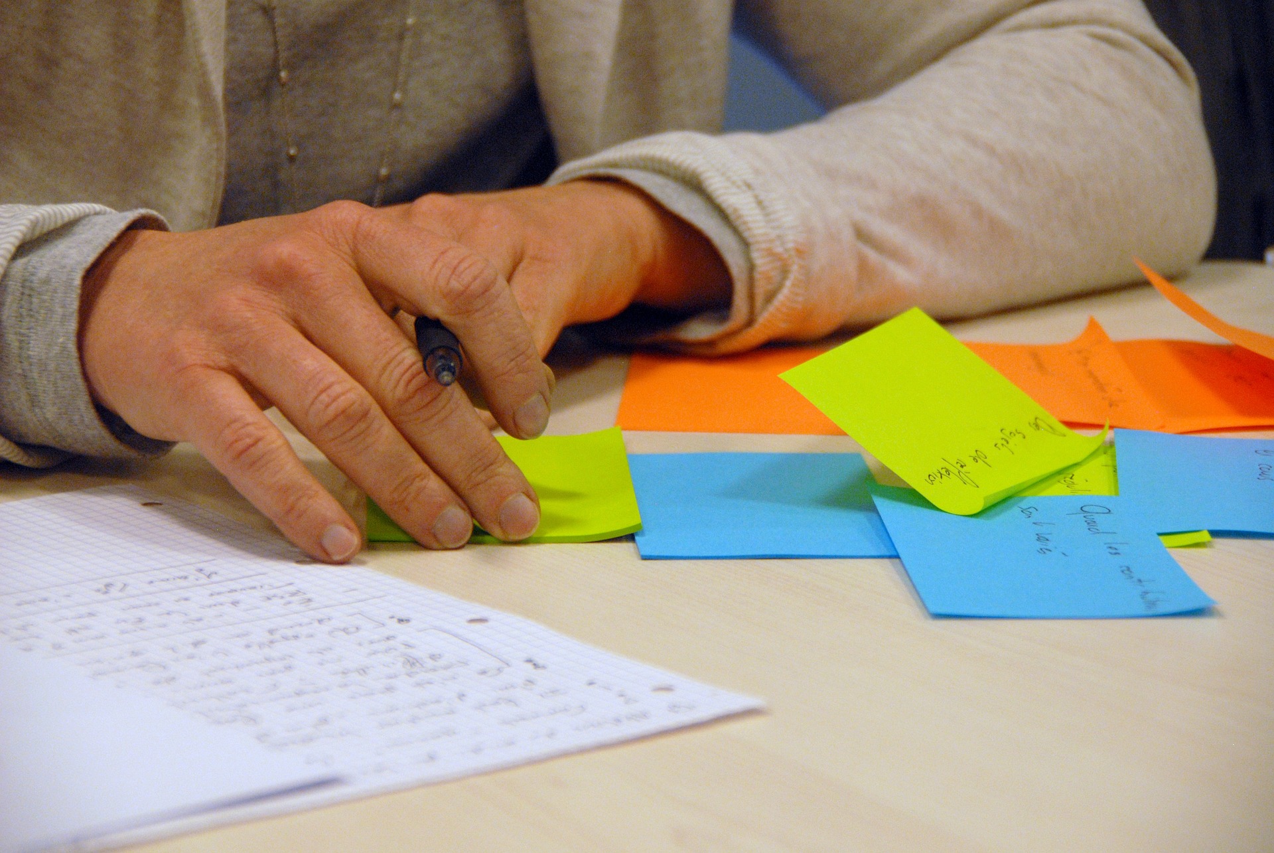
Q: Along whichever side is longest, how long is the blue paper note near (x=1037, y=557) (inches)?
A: I make the blue paper note near (x=1037, y=557) about 4.3 inches.
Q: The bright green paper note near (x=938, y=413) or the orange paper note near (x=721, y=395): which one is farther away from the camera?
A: the orange paper note
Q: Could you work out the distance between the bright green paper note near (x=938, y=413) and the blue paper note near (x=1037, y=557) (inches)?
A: It's about 3.3 inches.
